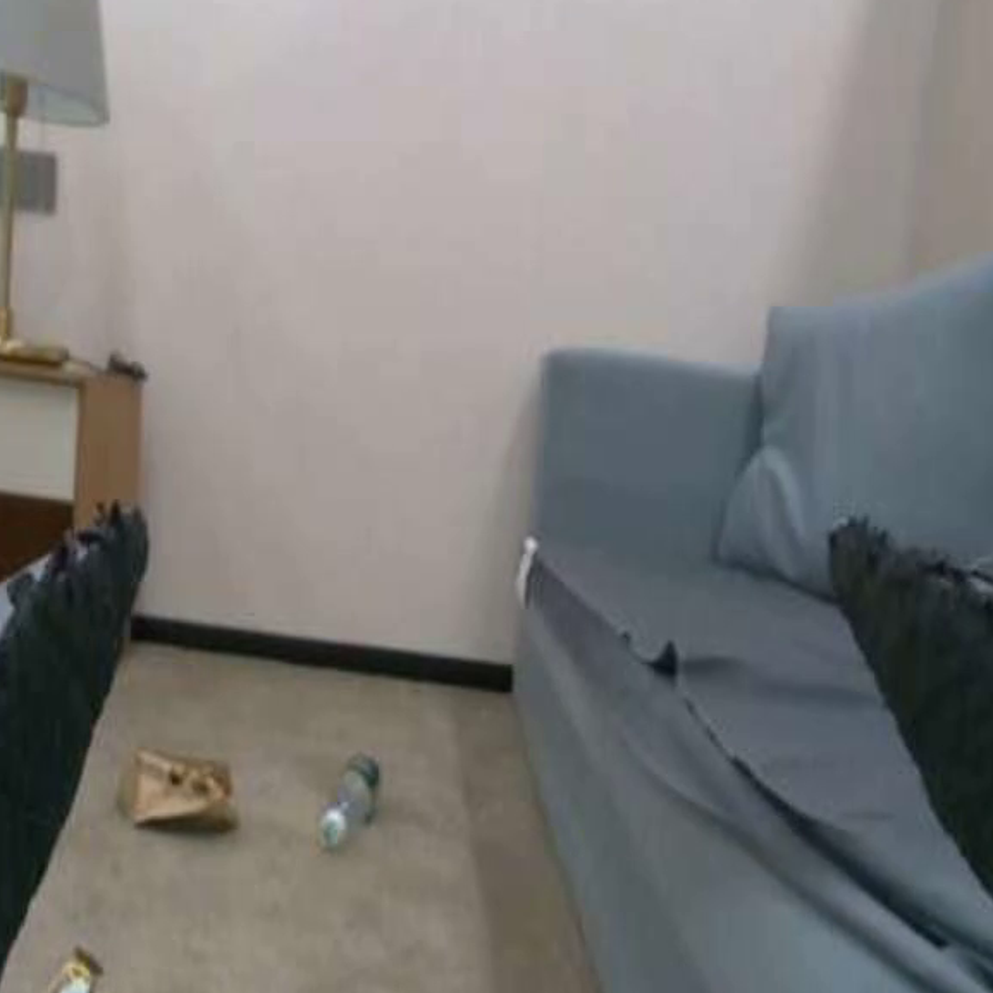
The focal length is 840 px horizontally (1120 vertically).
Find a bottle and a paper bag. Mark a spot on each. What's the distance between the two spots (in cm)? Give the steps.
Bottle: at (346, 797), depth ≈ 120.1 cm
Paper bag: at (181, 792), depth ≈ 113.4 cm
Gap across the image ≈ 22.0 cm
Depth gap = 120.1 - 113.4 = 6.7 cm
Total distance = sqrt(gap across the image^2 + depth gap^2) = sqrt(22.0^2 + 6.7^2) = 23.0 cm
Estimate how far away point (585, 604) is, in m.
1.065
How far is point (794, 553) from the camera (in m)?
1.402
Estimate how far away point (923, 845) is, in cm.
50.2
